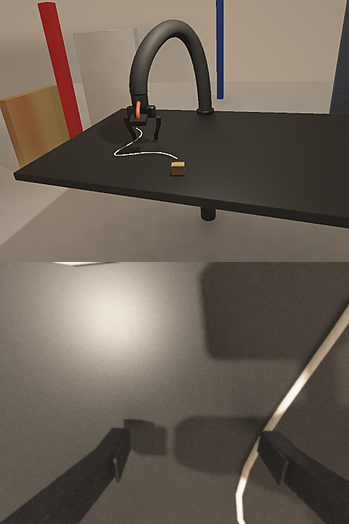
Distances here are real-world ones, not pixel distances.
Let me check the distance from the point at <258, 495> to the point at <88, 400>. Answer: Approximately 0.15 m.
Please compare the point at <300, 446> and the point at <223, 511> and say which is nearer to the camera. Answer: The point at <300, 446>, by the look of it.
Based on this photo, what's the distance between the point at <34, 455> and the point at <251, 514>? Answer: My estimate is 0.18 m.
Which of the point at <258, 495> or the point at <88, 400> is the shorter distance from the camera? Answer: The point at <88, 400> is nearer.
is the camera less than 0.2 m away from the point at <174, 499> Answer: yep
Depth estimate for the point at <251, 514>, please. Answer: Maybe 0.15 m.
